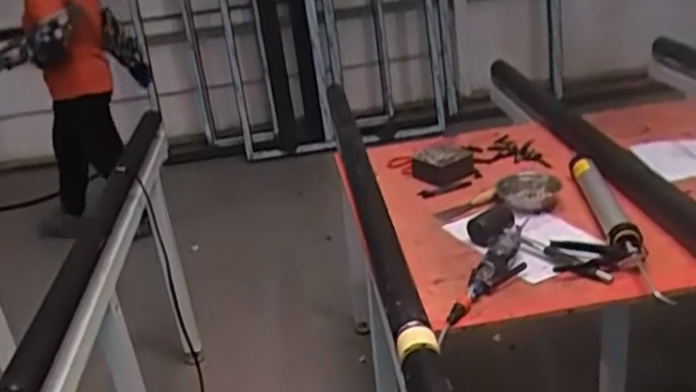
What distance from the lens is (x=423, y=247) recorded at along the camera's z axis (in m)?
1.52

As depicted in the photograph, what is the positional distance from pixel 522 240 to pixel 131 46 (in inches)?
53.79

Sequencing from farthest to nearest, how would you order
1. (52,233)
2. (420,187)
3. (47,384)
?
(52,233), (420,187), (47,384)

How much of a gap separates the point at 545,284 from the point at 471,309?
0.551 feet

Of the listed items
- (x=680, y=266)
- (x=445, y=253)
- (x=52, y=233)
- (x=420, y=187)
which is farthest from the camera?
(x=52, y=233)

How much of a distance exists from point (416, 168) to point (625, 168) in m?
0.51

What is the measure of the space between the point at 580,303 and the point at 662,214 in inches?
13.67

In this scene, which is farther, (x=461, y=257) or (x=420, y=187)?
(x=420, y=187)

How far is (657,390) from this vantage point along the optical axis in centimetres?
186.5

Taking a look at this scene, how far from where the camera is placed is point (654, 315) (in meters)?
1.82

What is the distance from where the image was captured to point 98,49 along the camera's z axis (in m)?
2.02

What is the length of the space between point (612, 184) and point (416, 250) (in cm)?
47.8

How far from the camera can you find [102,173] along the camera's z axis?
7.536 ft

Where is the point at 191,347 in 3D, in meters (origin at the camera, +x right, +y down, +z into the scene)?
(-0.535, 0.519, 2.413)

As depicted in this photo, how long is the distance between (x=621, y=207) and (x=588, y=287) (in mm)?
316

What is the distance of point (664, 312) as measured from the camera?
5.933 feet

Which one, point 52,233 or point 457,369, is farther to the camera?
point 52,233

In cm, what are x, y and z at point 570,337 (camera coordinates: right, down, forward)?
(60.2, 38.2, 190.5)

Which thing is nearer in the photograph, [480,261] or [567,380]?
[480,261]

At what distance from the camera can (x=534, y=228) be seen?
146.0 centimetres

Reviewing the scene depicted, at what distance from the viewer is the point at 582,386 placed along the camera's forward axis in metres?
1.91

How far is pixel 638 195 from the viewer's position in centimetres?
152.3

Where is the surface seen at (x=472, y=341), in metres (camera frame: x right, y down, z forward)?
(0.340, 0.399, 1.929)
